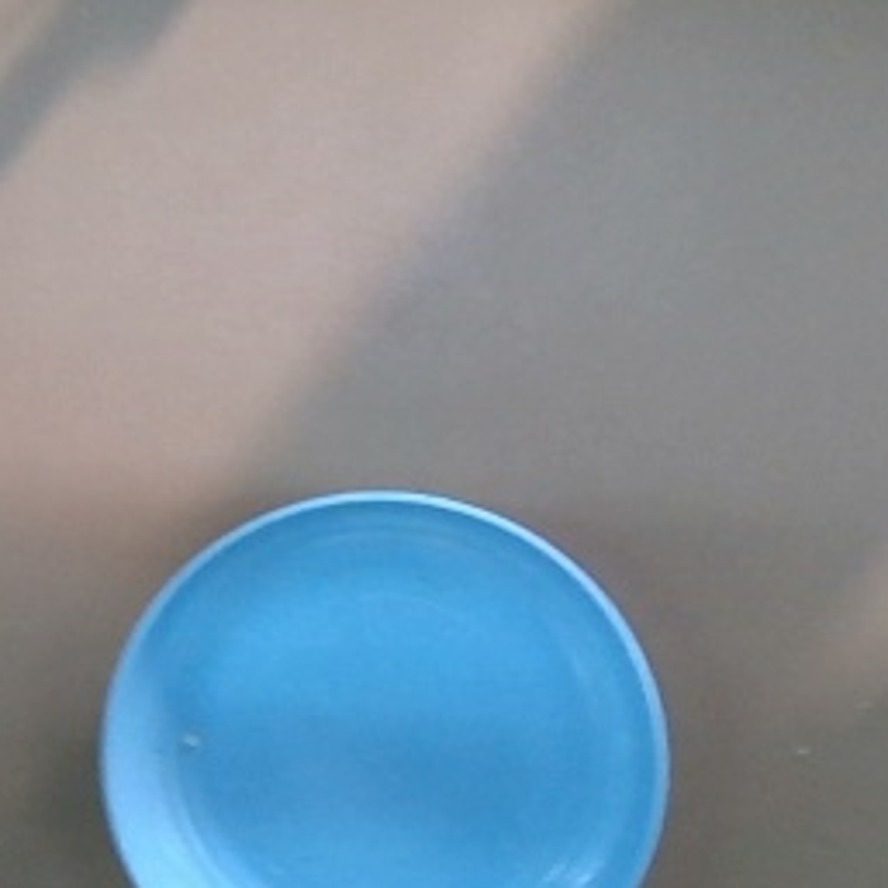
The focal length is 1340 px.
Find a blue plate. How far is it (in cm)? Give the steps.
Pixel: (385, 720)
Edge pixels: (105, 763), (665, 763)
Size in pixels = 665 - 105 = 560 px
True size: about 20.0 cm
Depth = focal length * true size / size in pixels = 1340 * 20.0 / 560 = 47.9 cm
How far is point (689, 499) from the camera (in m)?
0.480
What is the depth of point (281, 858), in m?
0.502
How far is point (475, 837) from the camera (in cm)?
49.6
